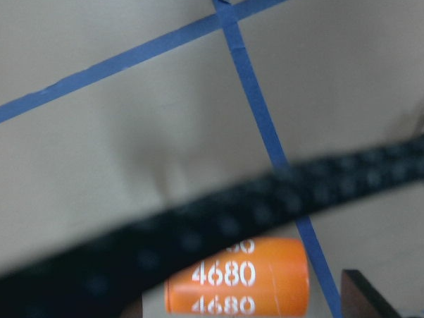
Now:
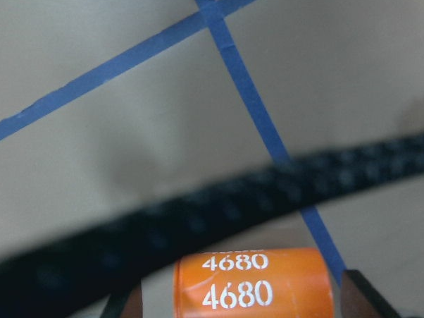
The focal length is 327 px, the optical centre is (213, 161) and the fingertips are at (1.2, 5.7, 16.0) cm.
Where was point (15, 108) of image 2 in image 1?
[40, 84]
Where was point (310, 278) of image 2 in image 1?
[291, 264]
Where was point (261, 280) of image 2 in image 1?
[246, 262]
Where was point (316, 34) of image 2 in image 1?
[320, 44]
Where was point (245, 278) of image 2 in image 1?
[232, 258]
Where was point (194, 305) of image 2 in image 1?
[183, 279]
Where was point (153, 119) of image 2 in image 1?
[164, 107]
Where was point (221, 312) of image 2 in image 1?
[208, 287]
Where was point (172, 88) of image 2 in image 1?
[185, 81]
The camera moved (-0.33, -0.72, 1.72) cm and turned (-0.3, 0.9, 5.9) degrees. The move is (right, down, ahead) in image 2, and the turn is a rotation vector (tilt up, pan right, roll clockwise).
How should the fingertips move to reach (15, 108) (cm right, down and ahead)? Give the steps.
Match in image 1: (40, 84)
Lens distortion: small
With the camera's turn undone = (40, 84) rotated by (0.3, -0.9, -5.9) degrees = (26, 100)
Parallax in x = 26 - 15 = 11 px
Pixels from centre = 26 - 213 = -187 px
Depth = (focal length · move right - pixels from centre · move ahead) / parallax = (327 · (-0.33) - (-187) · 1.72) / 11 = (-107.91 - (-321.64)) / 11 = 213.73 / 11 = 19.4 cm
Right of the camera = (x - centre x) · depth / focal length = (15 - 213) · 19.4 / 327 = -11.7 cm
Down from the camera = (y - centre y) · depth / focal length = (108 - 161) · 19.4 / 327 = -3.1 cm
From the fingertips = (right, down, depth) - fingertips = (-11.7, -3.1, 19.4) - (1.2, 5.7, 16.0) = (-12.9, -8.8, 3.4) cm
Between the fingers? no
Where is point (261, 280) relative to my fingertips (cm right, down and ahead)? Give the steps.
Match in image 1: (246, 262)
Lens distortion: small
With the camera's turn undone = (246, 262) rotated by (0.3, -0.9, -5.9) degrees = (251, 256)
Parallax in y = 256 - 280 = -24 px
Pixels from centre = 256 - 161 = 95 px
Depth = (focal length · move down - pixels from centre · move ahead) / parallax = (327 · (-0.72) - 95 · 1.72) / (-24) = (-235.44 - 163.4) / (-24) = -398.84 / (-24) = 16.6 cm
Right of the camera = (x - centre x) · depth / focal length = (261 - 213) · 16.6 / 327 = 2.4 cm
Down from the camera = (y - centre y) · depth / focal length = (280 - 161) · 16.6 / 327 = 6.0 cm
From the fingertips = (right, down, depth) - fingertips = (2.4, 6.0, 16.6) - (1.2, 5.7, 16.0) = (1.2, 0.3, 0.6) cm
Between the fingers? maybe
